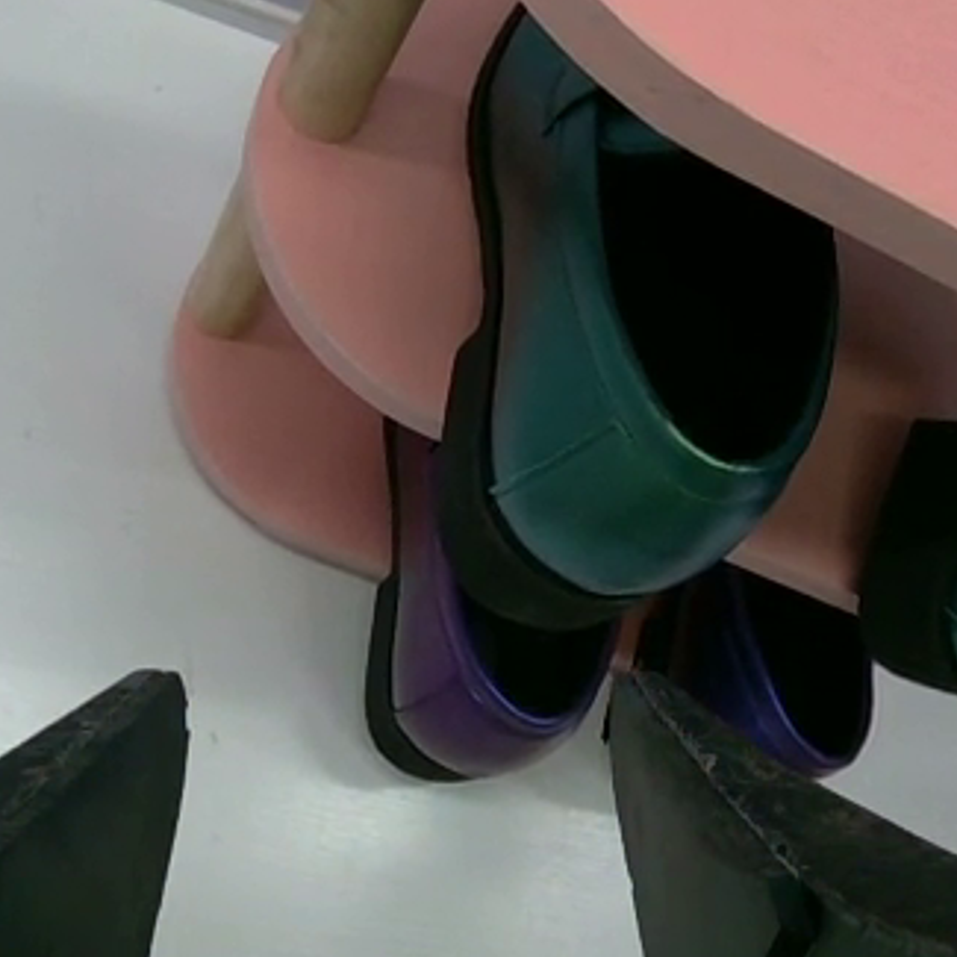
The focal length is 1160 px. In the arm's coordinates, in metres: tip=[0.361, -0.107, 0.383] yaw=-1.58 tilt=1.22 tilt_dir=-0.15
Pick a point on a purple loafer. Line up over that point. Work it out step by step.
Purple loafer: pixel (764, 652)
Where the gripper would land: (106, 849)
Error right in the picture ≈ 0.241 m
Error up in the picture ≈ 0.076 m
Picture right, in the arm's axes = (cos(yaw), sin(yaw)) = (cos(-1.58), sin(-1.58)) = (-0.009, -1.000)
Picture up, in the arm's axes = (-sin(yaw), cos(yaw)) = (1.000, -0.009)
Move = error right * picture right + error up * picture up = 0.241 * (-0.009, -1.000) + 0.076 * (1.000, -0.009) = (0.074, -0.242) m
Target = tip + move = (0.361, -0.107) + (0.074, -0.242) = (0.435, -0.349) m
Distance to move = sqrt(0.074^2 + (-0.242)^2) = 0.253 m
Lined up before the move (within 0.02 m)? 0.253 >= 0.02, so no
